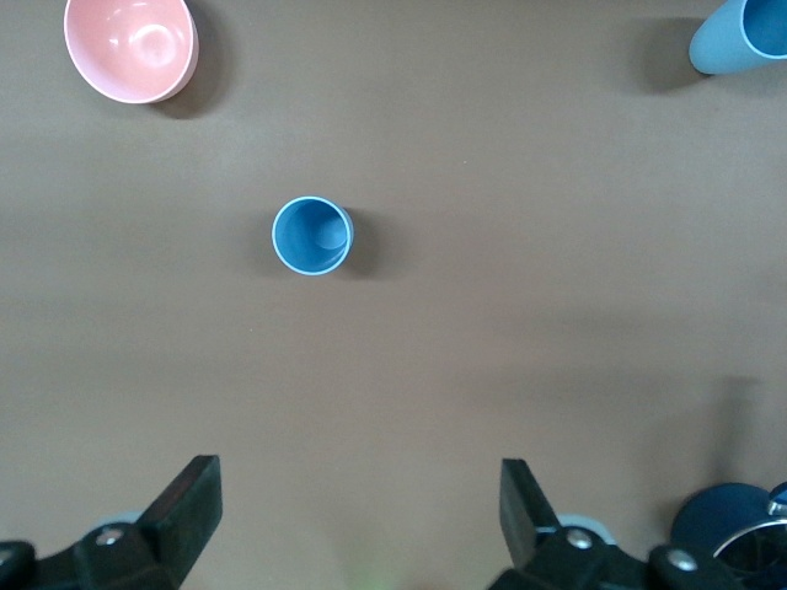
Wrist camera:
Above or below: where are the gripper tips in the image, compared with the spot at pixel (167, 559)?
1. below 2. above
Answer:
2
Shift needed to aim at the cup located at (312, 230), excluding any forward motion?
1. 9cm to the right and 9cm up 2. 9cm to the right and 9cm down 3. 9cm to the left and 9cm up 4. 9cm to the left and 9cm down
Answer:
3
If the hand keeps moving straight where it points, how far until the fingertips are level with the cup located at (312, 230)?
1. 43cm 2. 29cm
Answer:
1
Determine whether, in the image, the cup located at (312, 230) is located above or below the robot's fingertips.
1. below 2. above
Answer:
2
